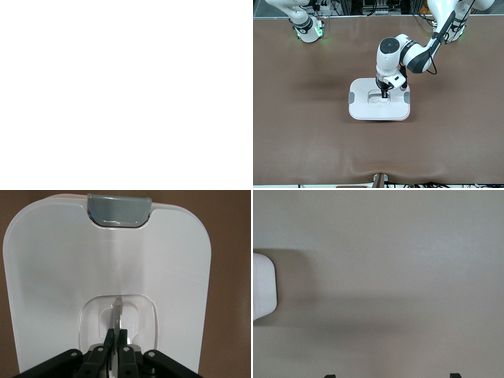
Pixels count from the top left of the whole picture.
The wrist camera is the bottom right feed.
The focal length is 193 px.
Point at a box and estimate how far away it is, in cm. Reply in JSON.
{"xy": [261, 286], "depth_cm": 54.5}
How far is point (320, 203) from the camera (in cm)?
57.5
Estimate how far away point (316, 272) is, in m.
0.617
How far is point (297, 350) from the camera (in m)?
0.677
